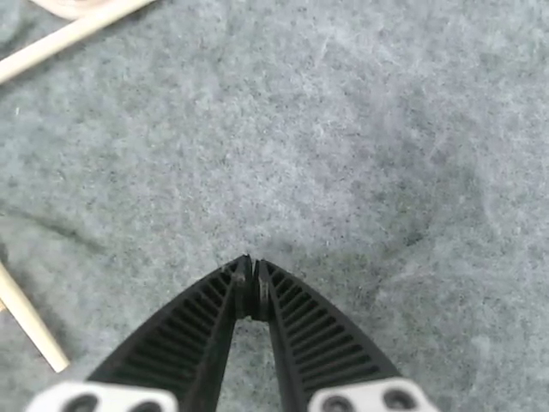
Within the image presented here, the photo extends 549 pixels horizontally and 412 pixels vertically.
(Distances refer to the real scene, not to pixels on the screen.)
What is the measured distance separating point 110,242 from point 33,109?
0.059 meters

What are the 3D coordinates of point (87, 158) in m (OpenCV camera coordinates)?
(-0.073, -0.018, 0.145)

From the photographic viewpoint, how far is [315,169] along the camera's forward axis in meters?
0.158

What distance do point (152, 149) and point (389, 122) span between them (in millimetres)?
99

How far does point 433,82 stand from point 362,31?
3.9cm

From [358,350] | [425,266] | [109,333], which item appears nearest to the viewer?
[358,350]

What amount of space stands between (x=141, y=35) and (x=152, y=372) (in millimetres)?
132

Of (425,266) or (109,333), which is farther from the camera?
(425,266)

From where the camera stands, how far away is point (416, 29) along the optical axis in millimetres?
179

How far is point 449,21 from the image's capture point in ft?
0.603

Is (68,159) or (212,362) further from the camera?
(68,159)

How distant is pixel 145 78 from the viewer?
0.154 m

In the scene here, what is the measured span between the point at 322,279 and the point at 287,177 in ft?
0.140

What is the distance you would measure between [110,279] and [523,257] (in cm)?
16.5

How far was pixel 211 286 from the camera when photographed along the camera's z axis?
0.114 metres

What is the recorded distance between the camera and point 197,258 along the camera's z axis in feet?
0.474

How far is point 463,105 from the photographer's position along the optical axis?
175 millimetres

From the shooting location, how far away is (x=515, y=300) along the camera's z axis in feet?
0.523

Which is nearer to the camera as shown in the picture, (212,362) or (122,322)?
(212,362)

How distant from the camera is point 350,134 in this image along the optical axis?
16.4 centimetres

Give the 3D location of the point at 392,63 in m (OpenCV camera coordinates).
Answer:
(0.049, -0.064, 0.173)

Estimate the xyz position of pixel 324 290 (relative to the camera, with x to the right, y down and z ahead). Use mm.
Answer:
(16, 32, 150)

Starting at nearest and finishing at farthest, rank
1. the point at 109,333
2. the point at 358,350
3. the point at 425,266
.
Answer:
the point at 358,350, the point at 109,333, the point at 425,266
